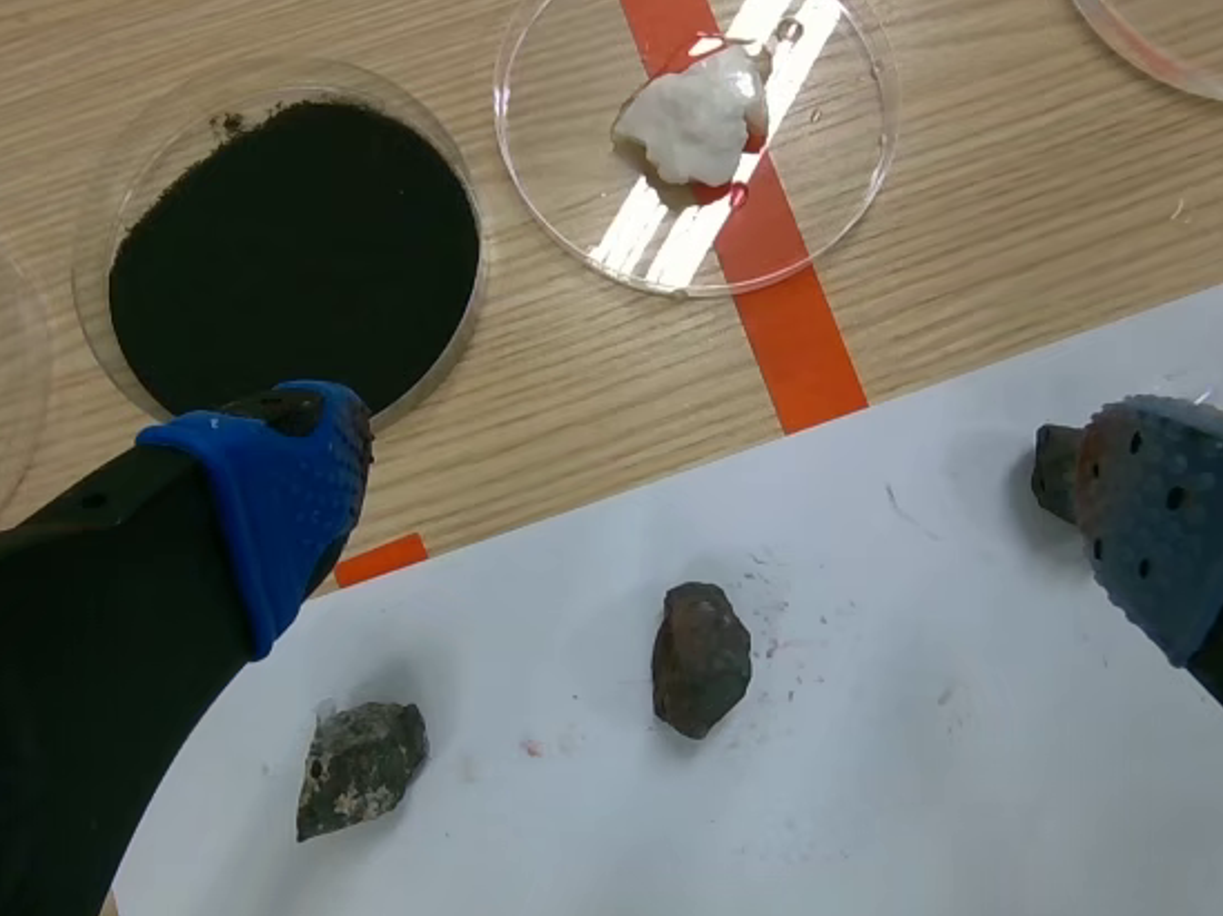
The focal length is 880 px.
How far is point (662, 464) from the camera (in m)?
0.19
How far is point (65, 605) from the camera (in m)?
0.07
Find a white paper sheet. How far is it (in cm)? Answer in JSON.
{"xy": [961, 752], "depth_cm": 18.1}
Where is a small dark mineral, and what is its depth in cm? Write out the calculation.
Position in the image: (702, 640)
Opposite edges: (702, 585), (702, 736)
Apparent size = 736 - 585 = 151 px
True size ≈ 2.9 cm
Depth = focal length · true size / apparent size = 880 · 2.9 / 151 = 16.9 cm
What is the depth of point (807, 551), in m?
0.19
